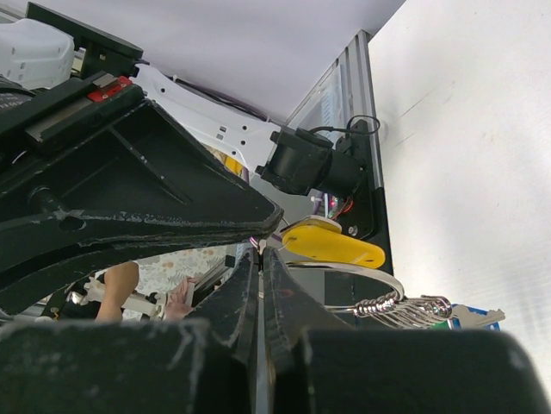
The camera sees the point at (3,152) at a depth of 13.8 centimetres.
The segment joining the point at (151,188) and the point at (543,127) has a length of 33.6 centimetres.
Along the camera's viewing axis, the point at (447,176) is 40.3 centimetres out.
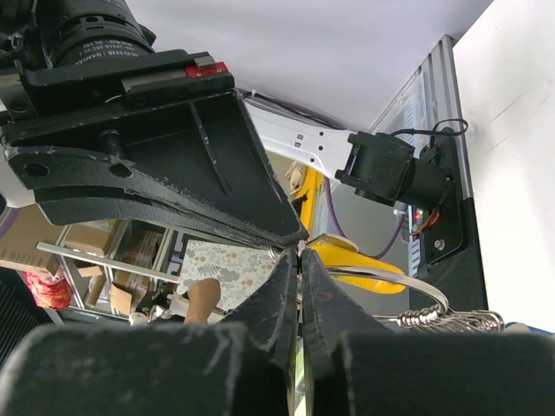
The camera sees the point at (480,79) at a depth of 50.2 centimetres.
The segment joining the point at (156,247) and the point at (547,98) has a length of 278.8 centimetres.
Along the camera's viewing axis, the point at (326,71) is 75.2 centimetres out.
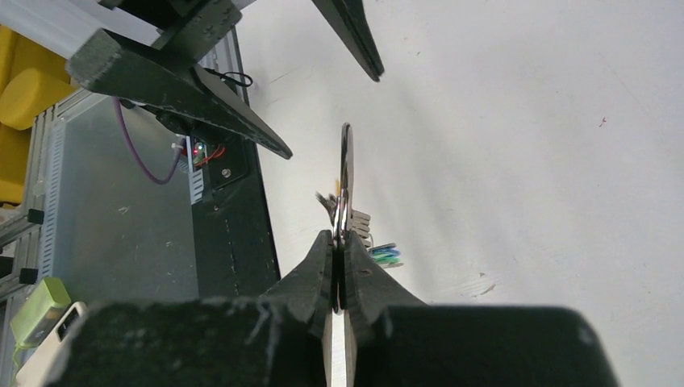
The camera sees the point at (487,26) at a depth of 45.3 centimetres.
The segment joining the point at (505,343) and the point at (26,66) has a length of 283.2 centimetres.
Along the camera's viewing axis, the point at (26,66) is 201.8 centimetres out.
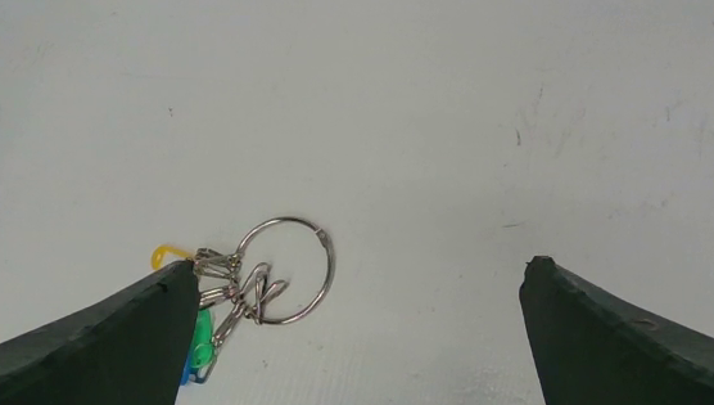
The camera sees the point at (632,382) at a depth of 8.7 centimetres.
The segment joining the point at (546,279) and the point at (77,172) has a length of 51.3 centimetres.
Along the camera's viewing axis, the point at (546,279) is 12.8 centimetres out.
